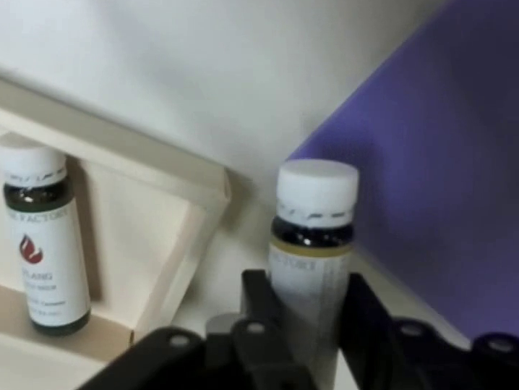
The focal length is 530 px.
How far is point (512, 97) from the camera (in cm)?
18.7
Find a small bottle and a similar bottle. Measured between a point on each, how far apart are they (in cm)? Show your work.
Small bottle: at (316, 263), depth ≈ 15.0 cm
Similar bottle: at (52, 263), depth ≈ 19.0 cm
Difference in the image plane ≈ 8.7 cm
Depth difference = 19.0 − 15.0 = 4.0 cm
Distance = √(difference in the image plane² + depth difference²) = √(8.7² + 4.0²) = 9.6 cm
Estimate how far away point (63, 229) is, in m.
0.186
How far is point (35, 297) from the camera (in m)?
0.199
